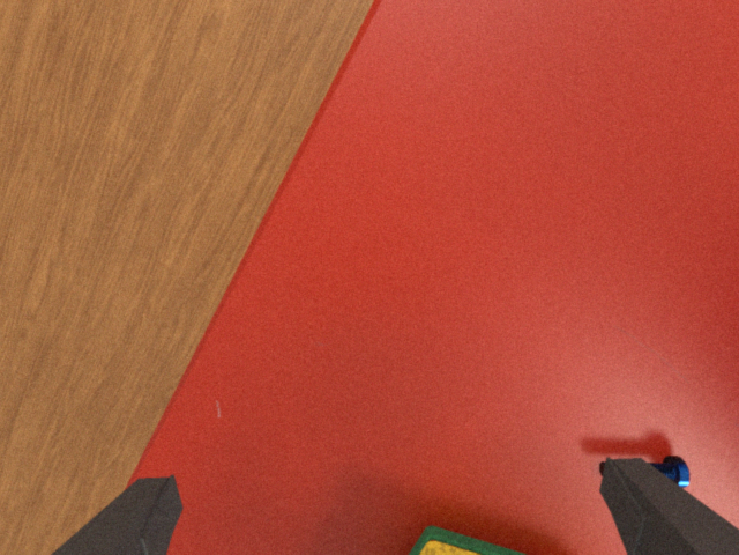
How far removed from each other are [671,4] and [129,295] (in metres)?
1.197

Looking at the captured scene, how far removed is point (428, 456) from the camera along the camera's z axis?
0.184 meters

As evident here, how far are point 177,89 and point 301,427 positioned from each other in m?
0.941

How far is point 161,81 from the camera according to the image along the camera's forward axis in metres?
0.940

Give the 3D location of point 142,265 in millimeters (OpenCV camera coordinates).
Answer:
(-512, -26, 1097)

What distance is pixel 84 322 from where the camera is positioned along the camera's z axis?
3.812 ft

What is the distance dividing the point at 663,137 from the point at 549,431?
0.110 metres

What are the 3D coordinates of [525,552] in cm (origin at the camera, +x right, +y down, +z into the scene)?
(6.8, 12.0, 20.4)

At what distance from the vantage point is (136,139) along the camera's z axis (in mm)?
986

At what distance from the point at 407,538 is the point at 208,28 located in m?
0.958

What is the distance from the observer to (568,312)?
0.516 ft

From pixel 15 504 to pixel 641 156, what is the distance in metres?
1.822

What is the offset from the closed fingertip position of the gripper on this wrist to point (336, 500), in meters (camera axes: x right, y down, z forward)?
(-0.018, 0.049, 0.098)

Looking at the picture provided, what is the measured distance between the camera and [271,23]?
89.2 centimetres

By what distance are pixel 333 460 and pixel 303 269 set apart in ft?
0.266

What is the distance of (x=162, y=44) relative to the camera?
0.914 m

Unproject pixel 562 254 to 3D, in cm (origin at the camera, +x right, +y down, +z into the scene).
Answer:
(6.2, -0.7, 14.9)

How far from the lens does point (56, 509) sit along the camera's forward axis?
141.6 centimetres

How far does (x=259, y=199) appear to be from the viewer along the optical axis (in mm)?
1026
